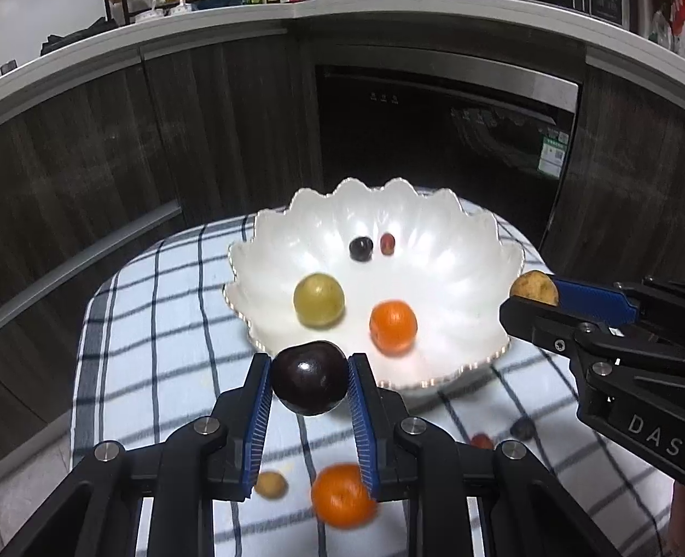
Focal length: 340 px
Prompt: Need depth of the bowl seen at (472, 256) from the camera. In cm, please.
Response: 36

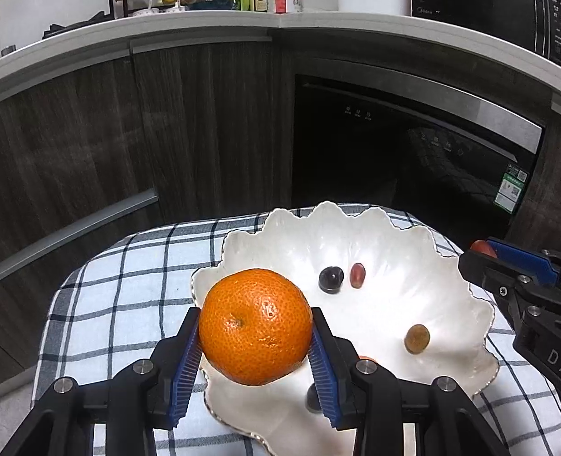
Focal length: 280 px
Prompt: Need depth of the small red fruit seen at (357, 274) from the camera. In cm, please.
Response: 31

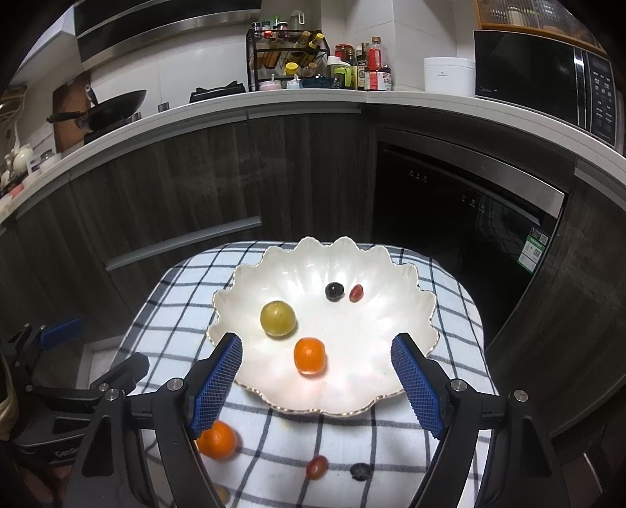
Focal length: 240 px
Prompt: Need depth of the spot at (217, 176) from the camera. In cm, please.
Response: 62

